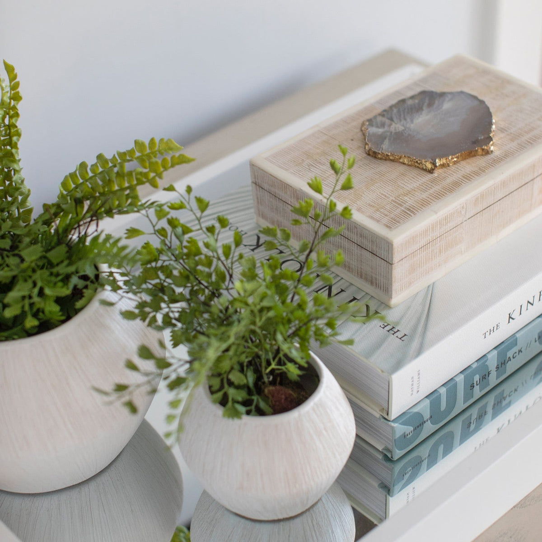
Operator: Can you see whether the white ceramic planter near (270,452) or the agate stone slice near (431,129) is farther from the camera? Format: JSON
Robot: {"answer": "agate stone slice"}
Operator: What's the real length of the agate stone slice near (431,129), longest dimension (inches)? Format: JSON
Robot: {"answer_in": 3.9}
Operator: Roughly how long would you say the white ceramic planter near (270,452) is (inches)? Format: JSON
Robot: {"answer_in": 4.0}
